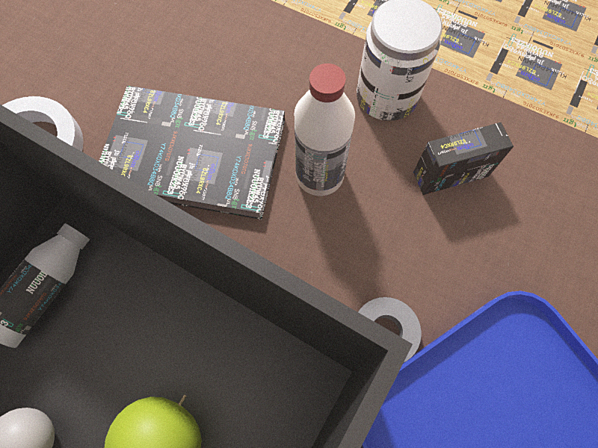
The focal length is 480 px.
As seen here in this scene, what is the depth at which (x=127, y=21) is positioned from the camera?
0.648 m

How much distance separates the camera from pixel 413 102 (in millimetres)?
565

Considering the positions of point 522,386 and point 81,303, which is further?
point 81,303

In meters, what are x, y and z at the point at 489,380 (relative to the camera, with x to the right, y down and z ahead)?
(0.191, 0.157, 0.484)

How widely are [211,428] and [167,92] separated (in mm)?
385

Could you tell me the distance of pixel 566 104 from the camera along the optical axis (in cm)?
162.7

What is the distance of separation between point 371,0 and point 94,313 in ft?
5.420

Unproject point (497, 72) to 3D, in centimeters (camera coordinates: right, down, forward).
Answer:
(69.0, -52.9, 167.5)

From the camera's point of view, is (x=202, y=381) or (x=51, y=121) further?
(x=51, y=121)

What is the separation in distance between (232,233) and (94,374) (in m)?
0.202

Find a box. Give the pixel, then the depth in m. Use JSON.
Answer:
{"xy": [462, 157], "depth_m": 0.493}

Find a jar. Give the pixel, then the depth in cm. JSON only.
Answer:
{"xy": [398, 57], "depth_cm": 48.5}

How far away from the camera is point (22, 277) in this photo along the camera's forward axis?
0.475 metres

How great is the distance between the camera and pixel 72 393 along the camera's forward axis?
482mm

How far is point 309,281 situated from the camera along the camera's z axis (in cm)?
52.3

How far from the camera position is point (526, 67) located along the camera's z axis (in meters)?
1.681

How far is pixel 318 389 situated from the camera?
0.482 meters

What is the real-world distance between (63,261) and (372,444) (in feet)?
1.175

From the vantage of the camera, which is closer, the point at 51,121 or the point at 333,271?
the point at 333,271

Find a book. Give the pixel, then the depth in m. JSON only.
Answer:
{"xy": [196, 149], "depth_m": 0.556}

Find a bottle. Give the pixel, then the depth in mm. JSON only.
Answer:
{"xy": [37, 284], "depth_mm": 477}
